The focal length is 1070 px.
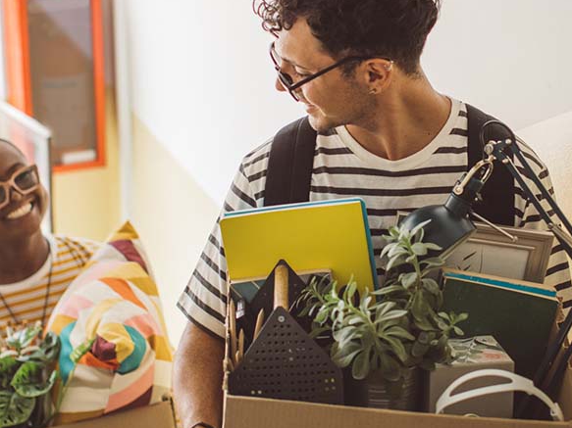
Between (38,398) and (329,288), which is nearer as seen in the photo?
(329,288)

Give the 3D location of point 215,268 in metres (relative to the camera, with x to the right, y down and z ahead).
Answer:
(-0.10, 0.08, 1.57)

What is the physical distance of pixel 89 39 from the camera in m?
4.73

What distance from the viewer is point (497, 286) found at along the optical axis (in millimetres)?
1320

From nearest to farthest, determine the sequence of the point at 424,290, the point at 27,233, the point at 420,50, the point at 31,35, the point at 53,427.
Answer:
the point at 424,290 < the point at 420,50 < the point at 53,427 < the point at 27,233 < the point at 31,35

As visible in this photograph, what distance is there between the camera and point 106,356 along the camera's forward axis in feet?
6.76

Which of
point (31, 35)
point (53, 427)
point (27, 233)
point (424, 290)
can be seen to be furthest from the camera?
point (31, 35)

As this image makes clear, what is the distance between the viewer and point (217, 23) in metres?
3.49

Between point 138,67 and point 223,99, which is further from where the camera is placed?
point 138,67

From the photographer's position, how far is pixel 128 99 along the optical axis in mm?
4938

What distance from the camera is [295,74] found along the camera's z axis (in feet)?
4.87

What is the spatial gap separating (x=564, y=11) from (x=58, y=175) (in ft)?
11.6

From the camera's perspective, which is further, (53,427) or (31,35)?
(31,35)

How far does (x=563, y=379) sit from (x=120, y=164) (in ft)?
13.2

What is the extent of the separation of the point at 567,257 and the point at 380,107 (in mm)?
377

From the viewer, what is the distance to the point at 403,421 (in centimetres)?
116

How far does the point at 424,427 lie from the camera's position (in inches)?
45.8

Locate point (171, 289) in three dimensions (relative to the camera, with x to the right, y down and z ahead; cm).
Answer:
(-48, 32, 455)

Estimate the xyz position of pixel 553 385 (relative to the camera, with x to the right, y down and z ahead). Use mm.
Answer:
(331, 213, 1303)

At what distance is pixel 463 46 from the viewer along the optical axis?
2116 millimetres

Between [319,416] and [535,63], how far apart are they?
937 mm

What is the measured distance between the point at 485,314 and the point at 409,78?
14.6 inches

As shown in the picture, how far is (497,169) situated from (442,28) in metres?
0.80
